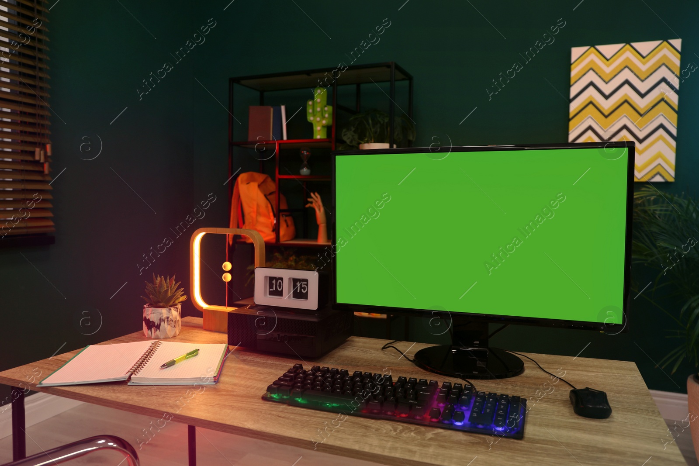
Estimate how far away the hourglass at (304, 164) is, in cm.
302.5
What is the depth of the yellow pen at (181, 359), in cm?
112.9
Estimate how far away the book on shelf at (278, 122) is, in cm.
304.5
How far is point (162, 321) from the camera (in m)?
1.367
